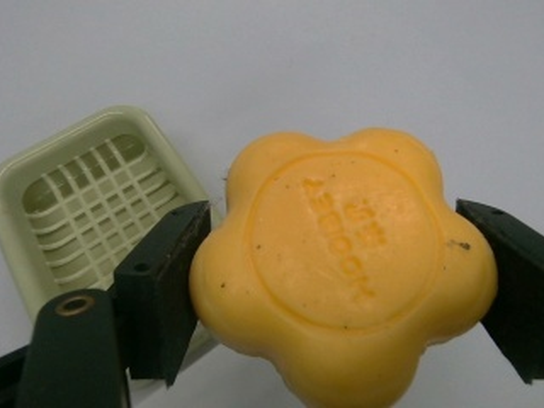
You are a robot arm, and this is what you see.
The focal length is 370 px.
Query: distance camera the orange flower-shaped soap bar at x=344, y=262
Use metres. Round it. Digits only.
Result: 0.06
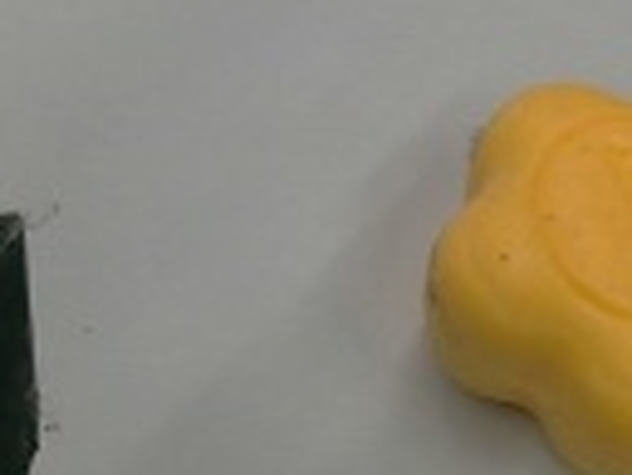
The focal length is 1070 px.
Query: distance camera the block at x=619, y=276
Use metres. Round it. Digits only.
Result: 0.15
